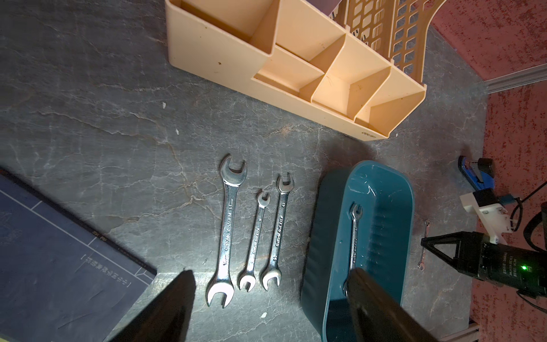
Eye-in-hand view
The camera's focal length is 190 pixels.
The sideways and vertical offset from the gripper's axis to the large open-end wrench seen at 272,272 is 0.1 centimetres right and 15.0 centimetres down.
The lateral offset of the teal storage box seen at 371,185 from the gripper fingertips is 18.6 centimetres right.
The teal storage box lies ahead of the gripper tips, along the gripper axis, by 24.3 centimetres.
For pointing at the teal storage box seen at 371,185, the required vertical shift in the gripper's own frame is down.
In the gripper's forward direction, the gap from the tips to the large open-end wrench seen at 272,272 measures 11.4 centimetres.
